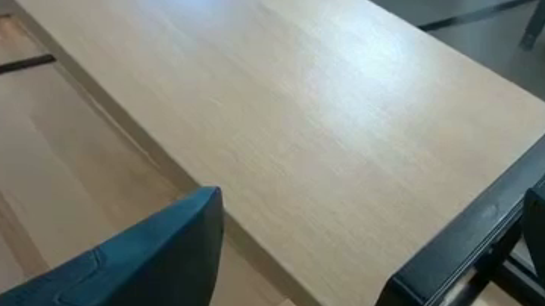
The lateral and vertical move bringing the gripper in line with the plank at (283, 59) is forty-one millimetres to the left and zero millimetres up.
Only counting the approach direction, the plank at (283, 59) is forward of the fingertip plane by one hundred sixty-five millimetres.
